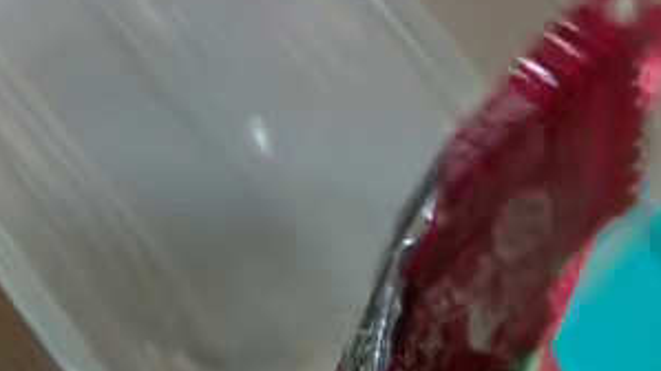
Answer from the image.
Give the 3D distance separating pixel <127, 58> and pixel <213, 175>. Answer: Just about 5.8 cm.
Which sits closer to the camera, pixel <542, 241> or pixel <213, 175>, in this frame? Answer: It looks like pixel <542, 241> is nearer.
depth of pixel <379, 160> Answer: Estimated at 29.3 cm.
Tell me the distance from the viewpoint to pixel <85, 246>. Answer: Pixel <85, 246> sits about 26.5 cm away.
